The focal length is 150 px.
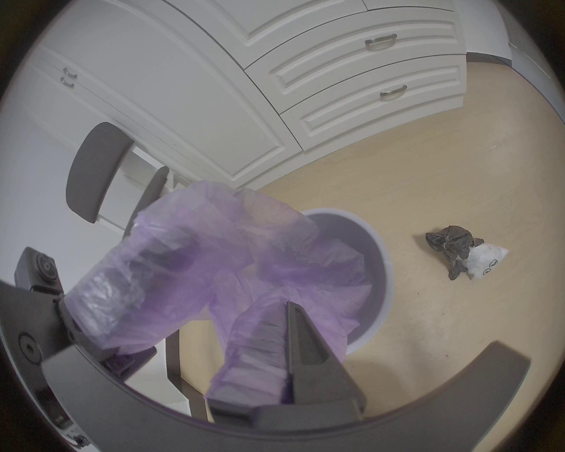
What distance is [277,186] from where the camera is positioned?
710 millimetres

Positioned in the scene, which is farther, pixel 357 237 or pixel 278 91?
pixel 278 91

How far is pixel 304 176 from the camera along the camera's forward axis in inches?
25.18

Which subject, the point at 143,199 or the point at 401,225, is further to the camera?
the point at 401,225

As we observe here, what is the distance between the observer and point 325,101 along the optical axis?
0.400 meters

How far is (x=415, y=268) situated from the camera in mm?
302

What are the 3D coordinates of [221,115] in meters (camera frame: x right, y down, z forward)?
(-0.206, -0.371, 0.421)

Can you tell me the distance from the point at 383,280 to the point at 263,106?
0.551 meters

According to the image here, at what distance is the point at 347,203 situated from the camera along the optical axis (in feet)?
1.578

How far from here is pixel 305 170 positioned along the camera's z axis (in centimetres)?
65.1

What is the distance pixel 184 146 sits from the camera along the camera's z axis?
0.495m

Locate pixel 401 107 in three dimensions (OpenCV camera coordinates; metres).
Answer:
(0.436, -0.438, 0.381)

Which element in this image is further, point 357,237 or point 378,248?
point 357,237

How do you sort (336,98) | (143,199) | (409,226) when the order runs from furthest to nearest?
(336,98)
(409,226)
(143,199)

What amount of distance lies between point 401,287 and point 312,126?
57.3 cm

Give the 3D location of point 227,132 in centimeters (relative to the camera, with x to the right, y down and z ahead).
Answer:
(-20.2, -34.1, 48.1)

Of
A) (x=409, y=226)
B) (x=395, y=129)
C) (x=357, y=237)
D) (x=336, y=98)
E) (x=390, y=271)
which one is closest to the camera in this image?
(x=390, y=271)

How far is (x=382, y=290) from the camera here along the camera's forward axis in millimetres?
157

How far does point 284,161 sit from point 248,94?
311 millimetres

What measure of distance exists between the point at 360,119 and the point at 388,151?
0.157 meters

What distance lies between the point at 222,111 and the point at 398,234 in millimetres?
657

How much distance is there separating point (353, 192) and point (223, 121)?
0.508 metres

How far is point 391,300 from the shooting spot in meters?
0.142
